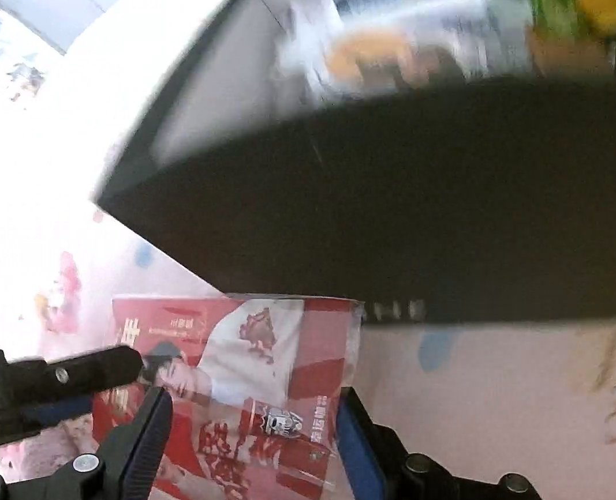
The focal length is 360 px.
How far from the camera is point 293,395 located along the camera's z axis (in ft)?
0.371

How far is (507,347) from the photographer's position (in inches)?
4.83

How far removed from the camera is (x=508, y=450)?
0.337ft

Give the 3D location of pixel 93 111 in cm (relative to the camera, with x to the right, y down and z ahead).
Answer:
(-30.8, -22.4, 44.2)

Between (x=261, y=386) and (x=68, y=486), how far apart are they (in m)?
0.075

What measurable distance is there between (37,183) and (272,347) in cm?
51.0

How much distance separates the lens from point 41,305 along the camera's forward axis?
0.879 ft

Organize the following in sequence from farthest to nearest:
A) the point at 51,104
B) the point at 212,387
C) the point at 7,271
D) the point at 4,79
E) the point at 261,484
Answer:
1. the point at 4,79
2. the point at 51,104
3. the point at 7,271
4. the point at 212,387
5. the point at 261,484

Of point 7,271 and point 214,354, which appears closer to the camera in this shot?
point 214,354

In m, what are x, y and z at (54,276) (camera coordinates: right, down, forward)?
(-0.238, 0.018, 0.277)

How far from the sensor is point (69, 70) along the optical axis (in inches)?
30.14

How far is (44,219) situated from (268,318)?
0.370 m

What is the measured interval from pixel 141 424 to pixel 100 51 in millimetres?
900

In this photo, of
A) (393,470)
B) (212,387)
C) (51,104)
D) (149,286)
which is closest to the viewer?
(393,470)

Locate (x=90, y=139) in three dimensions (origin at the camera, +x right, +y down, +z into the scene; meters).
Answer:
(-0.274, -0.156, 0.390)

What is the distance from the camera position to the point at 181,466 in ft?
0.384

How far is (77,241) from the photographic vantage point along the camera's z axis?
11.16 inches

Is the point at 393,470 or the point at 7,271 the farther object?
the point at 7,271

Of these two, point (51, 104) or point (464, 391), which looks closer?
point (464, 391)

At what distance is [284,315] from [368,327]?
0.041m

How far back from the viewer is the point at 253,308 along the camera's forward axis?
0.136 m

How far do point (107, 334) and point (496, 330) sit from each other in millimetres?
233

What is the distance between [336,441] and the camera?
0.335 ft
